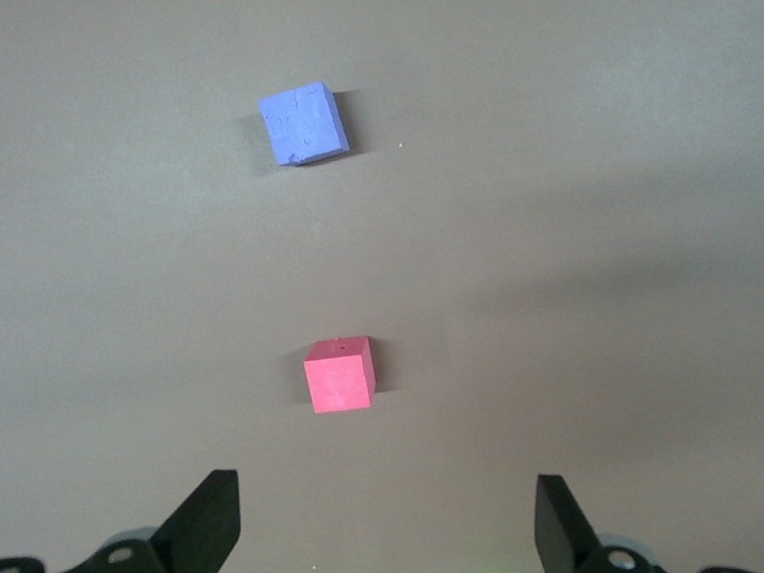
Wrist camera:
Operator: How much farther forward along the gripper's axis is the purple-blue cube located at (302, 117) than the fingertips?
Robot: Approximately 30.5 centimetres
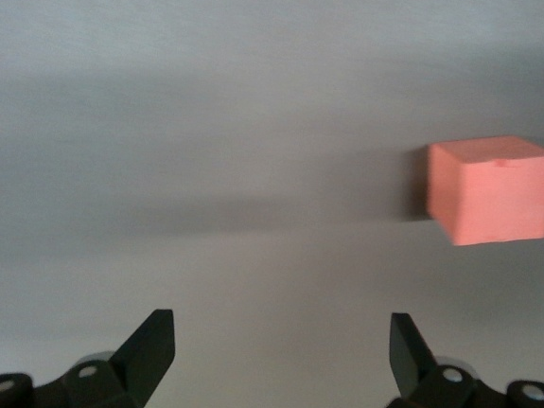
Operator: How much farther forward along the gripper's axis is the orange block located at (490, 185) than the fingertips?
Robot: Approximately 7.4 centimetres
